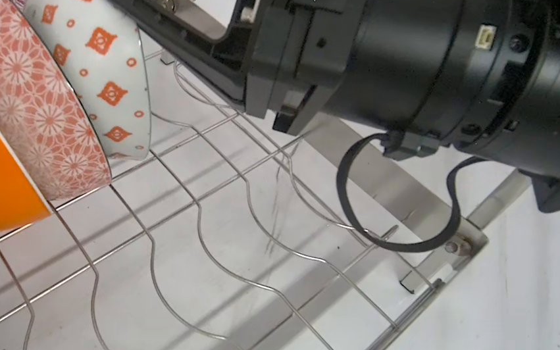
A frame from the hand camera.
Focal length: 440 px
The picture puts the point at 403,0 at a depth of 6.7 inches.
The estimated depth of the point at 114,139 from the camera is 8.5 inches.
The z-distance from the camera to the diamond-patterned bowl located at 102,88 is 7.9 inches.
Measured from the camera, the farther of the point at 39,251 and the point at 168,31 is the point at 39,251.
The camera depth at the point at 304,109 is 6.9 inches.
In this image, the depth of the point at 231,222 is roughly 12.6 inches.
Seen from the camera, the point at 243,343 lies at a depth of 10.6 inches.
